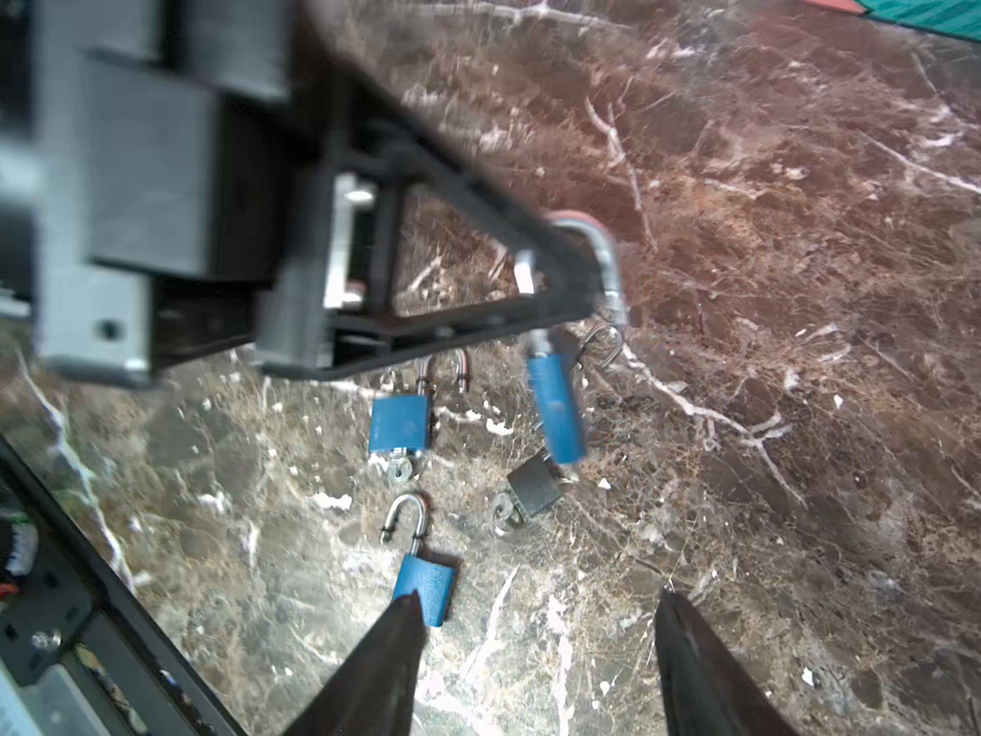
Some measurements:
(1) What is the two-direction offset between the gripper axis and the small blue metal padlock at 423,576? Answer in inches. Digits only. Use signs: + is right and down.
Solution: -2.8, 5.5
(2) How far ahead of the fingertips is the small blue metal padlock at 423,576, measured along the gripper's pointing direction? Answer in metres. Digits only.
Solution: 0.127
